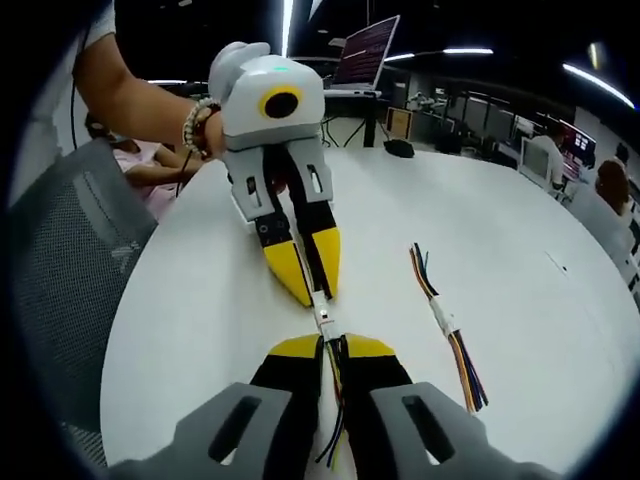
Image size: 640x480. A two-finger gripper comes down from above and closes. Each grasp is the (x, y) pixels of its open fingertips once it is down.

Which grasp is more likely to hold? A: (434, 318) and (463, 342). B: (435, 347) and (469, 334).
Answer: B

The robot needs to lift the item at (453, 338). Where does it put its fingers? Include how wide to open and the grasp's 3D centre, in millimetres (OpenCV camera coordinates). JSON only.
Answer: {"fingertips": [[432, 336], [463, 324]], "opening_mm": 32, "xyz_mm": [91, 65, 129]}

